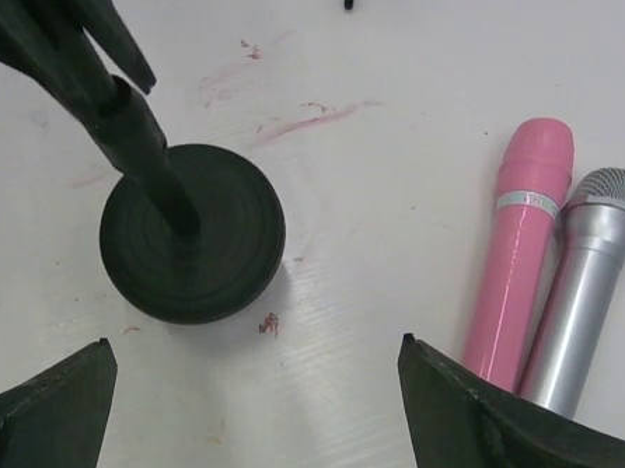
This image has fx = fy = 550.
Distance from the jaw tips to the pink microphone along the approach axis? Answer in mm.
202 mm

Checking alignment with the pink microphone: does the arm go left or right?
Right

